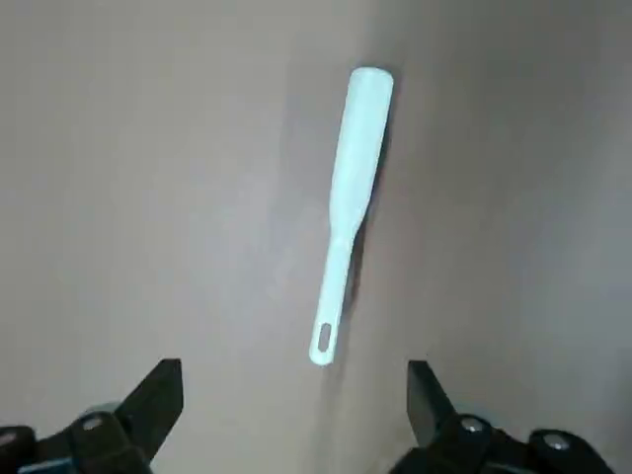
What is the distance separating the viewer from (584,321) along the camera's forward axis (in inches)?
16.61

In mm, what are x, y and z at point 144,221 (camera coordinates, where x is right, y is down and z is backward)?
(-195, -24, -431)

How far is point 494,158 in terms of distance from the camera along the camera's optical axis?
384 mm

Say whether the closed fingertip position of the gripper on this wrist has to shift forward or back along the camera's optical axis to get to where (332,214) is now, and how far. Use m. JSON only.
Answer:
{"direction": "forward", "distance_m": 0.216}

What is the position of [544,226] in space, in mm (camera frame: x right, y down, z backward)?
(237, -17, -398)

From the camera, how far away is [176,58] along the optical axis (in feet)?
1.253

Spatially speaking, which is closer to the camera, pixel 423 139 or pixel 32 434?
pixel 32 434

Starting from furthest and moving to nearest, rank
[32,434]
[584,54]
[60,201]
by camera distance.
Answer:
1. [60,201]
2. [584,54]
3. [32,434]

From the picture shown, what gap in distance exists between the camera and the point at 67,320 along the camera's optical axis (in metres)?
0.470

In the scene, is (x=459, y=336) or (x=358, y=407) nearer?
(x=459, y=336)

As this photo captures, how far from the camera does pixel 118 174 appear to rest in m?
0.418

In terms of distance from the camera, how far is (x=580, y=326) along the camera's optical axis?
424 millimetres

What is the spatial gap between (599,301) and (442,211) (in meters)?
0.203

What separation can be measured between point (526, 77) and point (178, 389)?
1.304 feet

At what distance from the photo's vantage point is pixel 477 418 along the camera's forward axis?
0.316ft

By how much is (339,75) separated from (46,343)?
477 millimetres

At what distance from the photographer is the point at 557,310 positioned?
42.0 cm

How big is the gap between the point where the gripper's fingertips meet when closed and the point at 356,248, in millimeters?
264

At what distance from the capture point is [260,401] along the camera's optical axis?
0.479 meters

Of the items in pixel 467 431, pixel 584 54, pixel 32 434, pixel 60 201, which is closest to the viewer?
pixel 467 431

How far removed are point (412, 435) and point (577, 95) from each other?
0.418m

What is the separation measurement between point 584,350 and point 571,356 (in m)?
0.016

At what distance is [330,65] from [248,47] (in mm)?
83

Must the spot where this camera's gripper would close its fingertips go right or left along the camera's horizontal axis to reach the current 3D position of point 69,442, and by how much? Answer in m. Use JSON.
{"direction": "left", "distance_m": 0.050}

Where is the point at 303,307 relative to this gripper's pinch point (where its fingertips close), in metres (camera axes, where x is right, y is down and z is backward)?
(-0.008, 0.024, -0.282)

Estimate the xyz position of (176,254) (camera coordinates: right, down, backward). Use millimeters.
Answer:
(-162, 14, -439)

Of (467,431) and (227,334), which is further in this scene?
(227,334)
